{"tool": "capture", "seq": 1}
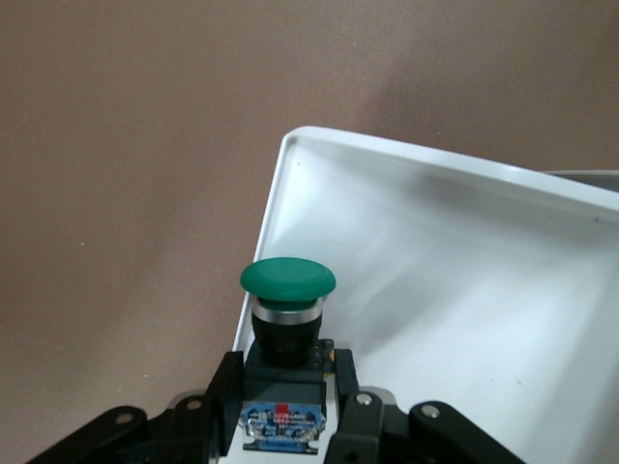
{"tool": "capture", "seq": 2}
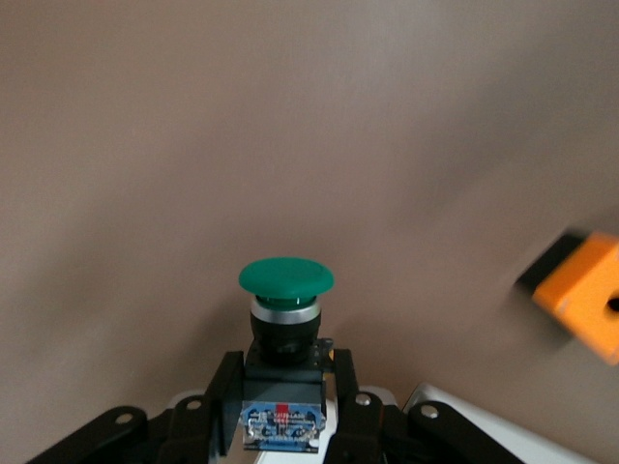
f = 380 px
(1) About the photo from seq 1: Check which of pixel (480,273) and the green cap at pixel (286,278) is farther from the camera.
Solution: pixel (480,273)
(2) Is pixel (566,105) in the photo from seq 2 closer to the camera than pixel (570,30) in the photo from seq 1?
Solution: Nope.
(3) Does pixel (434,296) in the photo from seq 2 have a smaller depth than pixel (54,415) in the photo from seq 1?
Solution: Nope.
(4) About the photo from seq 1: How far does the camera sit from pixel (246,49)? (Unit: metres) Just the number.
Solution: 0.234
